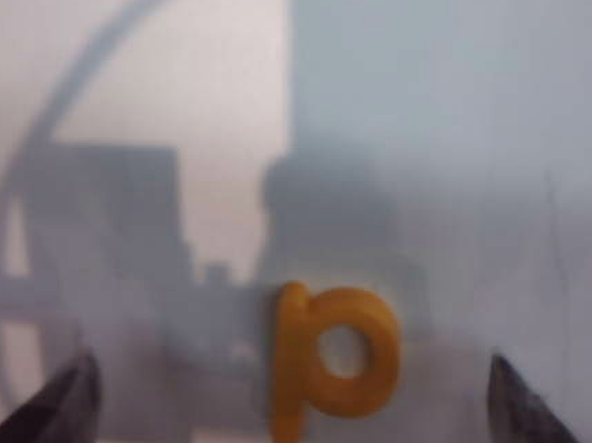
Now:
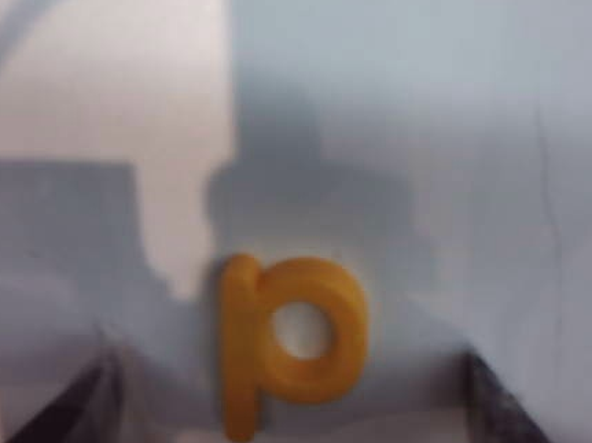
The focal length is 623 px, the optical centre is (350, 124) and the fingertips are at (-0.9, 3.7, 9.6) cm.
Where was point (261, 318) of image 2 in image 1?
[309, 338]
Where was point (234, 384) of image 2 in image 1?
[283, 397]
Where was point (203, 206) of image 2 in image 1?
[265, 238]
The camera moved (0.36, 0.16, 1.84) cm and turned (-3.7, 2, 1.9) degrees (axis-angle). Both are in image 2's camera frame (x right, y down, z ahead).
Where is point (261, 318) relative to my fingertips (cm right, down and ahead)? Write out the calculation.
In image 1: (309, 338)
Lens distortion: small
Corrected for the turn = (309, 338) rotated by (3.7, -2, -1.9) degrees = (294, 296)
Parallax in x = 294 − 261 = 33 px
Pixels from centre = 294 − 350 = -56 px
Depth = (focal length × move right − pixels from centre × move ahead) / parallax = (623 × 0.36 − (-56) × 1.84) / 33 = (224.28 − (-103.04)) / 33 = 327.32 / 33 = 9.9 cm
Right of the camera = (x − centre x) × depth / focal length = (261 − 350) × 9.9 / 623 = -1.4 cm
Down from the camera = (y − centre y) × depth / focal length = (318 − 124) × 9.9 / 623 = 3.1 cm
From the fingertips = (right, down, depth) − fingertips = (-1.4, 3.1, 9.9) − (-0.9, 3.7, 9.6) = (-0.5, -0.6, 0.3) cm
Would closing now pinch that exact spot? maybe
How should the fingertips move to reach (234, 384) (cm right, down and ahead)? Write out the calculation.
In image 1: (283, 397)
Lens distortion: small
Corrected for the turn = (283, 397) rotated by (3.7, -2, -1.9) degrees = (271, 354)
Parallax in x = 271 − 234 = 37 px
Pixels from centre = 271 − 350 = -79 px
Depth = (focal length × move right − pixels from centre × move ahead) / parallax = (623 × 0.36 − (-79) × 1.84) / 37 = (224.28 − (-145.36)) / 37 = 369.64 / 37 = 10.0 cm
Right of the camera = (x − centre x) × depth / focal length = (234 − 350) × 10.0 / 623 = -1.9 cm
Down from the camera = (y − centre y) × depth / focal length = (384 − 124) × 10.0 / 623 = 4.2 cm
From the fingertips = (right, down, depth) − fingertips = (-1.9, 4.2, 10.0) − (-0.9, 3.7, 9.6) = (-1.0, 0.5, 0.4) cm
Would closing now pinch that exact spot? yes
